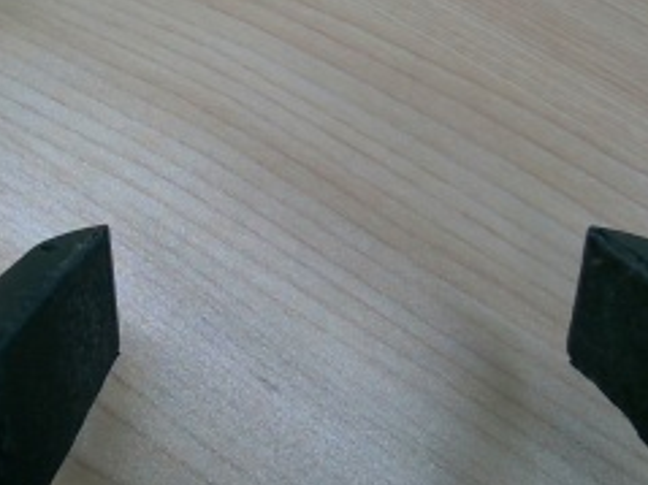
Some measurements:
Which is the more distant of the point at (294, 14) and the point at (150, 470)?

Farther: the point at (294, 14)

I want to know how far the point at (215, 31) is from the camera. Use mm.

Somewhere near 149 mm.

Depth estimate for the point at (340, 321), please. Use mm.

The depth is 118 mm.

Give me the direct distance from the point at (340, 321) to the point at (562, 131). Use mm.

approx 76 mm

